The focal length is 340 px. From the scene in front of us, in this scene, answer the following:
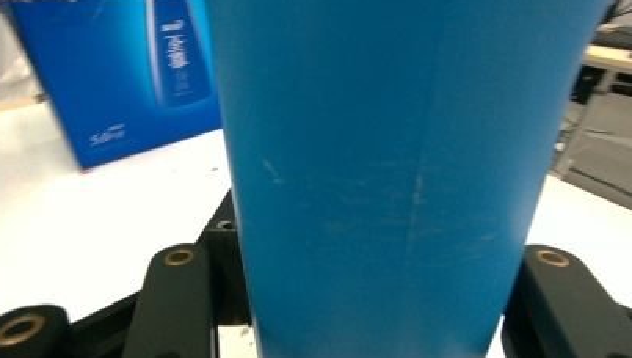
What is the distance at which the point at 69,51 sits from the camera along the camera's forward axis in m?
0.302

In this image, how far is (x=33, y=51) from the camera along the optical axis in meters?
0.287

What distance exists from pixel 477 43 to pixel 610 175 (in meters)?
1.978

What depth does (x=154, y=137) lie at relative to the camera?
15.43 inches

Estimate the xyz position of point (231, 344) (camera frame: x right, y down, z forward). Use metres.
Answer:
(-0.054, 0.105, 0.216)

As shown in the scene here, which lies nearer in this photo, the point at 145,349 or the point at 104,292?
the point at 145,349

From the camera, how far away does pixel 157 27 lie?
33.9 centimetres

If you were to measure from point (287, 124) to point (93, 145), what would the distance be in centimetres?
38.4

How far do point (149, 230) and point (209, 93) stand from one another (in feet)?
0.622

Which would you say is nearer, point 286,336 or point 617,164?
point 286,336

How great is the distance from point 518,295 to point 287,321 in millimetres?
49

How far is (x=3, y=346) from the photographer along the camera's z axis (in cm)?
5.2

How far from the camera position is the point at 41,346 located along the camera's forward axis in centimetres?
5.2

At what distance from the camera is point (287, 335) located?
2.58 inches

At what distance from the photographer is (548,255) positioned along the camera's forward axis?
0.249ft

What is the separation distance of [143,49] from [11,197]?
0.190m

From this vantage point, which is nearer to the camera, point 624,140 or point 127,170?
point 127,170

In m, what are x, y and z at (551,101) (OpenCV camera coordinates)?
(0.031, -0.010, 0.045)

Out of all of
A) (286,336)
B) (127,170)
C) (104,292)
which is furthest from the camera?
(127,170)

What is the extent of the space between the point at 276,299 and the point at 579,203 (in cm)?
39.9

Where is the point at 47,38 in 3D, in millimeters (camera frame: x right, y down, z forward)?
(-231, -121, 288)

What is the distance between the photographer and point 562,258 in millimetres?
75

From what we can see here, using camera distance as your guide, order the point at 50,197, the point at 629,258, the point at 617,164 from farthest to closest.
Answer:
1. the point at 617,164
2. the point at 50,197
3. the point at 629,258
